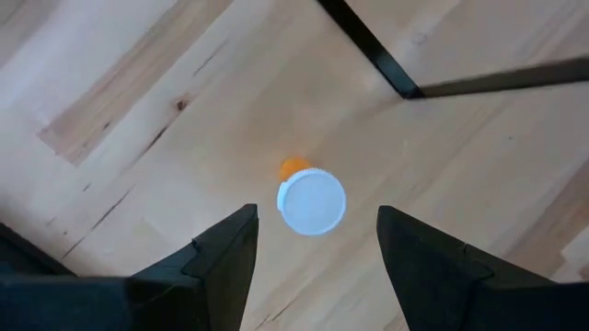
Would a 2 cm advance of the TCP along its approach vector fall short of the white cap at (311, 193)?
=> no
